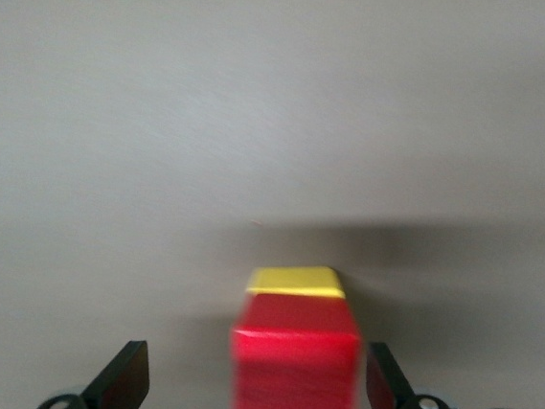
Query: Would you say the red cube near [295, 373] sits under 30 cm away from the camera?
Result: yes
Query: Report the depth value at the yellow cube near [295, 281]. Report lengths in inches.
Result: 8.4 in
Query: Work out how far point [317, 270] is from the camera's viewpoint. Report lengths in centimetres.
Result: 23.5 cm
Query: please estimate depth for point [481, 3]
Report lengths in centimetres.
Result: 22.4 cm
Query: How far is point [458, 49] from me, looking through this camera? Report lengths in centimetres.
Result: 22.7 cm
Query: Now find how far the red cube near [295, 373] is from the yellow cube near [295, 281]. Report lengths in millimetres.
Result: 68 mm
